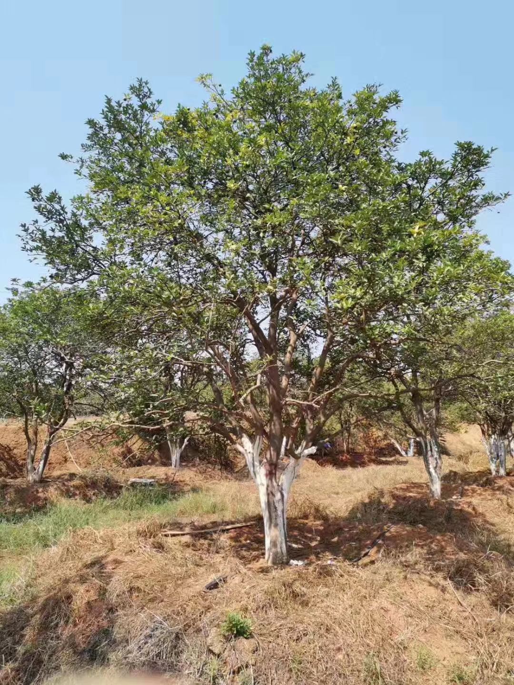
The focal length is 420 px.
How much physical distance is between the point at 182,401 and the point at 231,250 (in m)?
2.97

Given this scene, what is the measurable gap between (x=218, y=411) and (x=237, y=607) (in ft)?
13.3

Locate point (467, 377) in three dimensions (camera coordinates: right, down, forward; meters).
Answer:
(5.07, 0.84, 10.03)

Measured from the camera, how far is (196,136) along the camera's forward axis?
24.1ft

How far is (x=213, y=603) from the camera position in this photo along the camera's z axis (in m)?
6.29

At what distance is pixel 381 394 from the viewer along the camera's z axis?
841 centimetres

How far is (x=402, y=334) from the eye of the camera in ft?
21.3

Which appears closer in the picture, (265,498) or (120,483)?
(265,498)

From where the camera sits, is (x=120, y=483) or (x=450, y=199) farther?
(x=120, y=483)

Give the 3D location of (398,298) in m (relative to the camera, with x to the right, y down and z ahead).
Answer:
(2.20, -0.69, 6.46)

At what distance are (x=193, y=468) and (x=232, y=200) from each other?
21.6 metres

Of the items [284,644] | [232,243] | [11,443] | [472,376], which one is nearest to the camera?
[284,644]

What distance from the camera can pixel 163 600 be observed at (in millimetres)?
6453

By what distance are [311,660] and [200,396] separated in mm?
4844

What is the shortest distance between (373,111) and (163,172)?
3844mm

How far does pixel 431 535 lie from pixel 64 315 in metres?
12.2

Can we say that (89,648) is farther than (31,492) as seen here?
No

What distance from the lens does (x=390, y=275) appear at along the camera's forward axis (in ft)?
19.8

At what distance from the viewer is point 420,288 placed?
6.66 metres

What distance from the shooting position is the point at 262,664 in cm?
513

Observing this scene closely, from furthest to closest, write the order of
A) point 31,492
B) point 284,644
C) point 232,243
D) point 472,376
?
point 31,492
point 472,376
point 232,243
point 284,644

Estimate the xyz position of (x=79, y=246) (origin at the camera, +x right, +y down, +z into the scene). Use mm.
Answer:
(-3387, -1836, 7934)

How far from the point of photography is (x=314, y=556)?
29.1 feet
